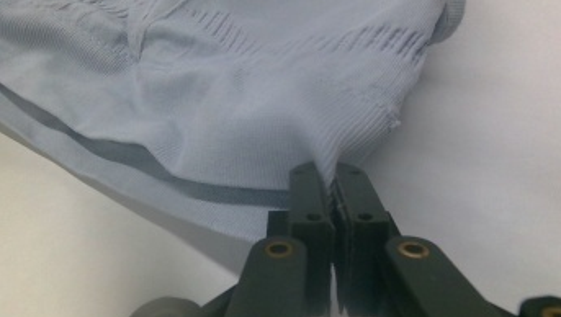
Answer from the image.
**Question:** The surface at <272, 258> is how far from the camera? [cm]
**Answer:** about 6.6 cm

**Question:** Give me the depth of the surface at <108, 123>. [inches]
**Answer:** about 7.3 in

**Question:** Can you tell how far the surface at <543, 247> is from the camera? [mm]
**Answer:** about 131 mm

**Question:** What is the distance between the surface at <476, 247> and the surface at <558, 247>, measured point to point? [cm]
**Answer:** about 3.0 cm

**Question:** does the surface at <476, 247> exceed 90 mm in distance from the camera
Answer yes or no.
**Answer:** yes

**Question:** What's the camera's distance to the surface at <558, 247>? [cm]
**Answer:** about 13.0 cm

